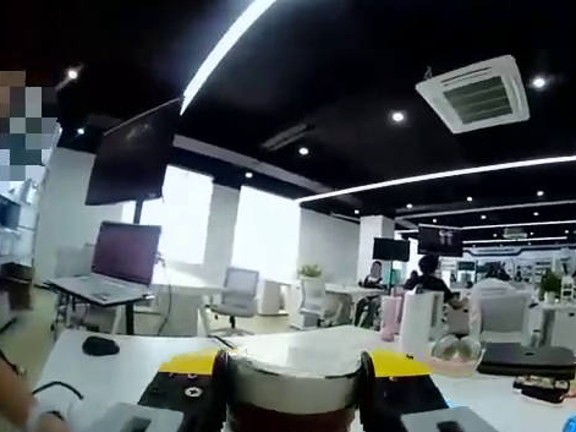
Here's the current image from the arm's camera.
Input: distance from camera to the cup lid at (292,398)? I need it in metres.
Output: around 0.07 m
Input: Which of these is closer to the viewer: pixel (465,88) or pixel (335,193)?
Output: pixel (465,88)
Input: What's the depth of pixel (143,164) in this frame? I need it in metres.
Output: around 0.75 m
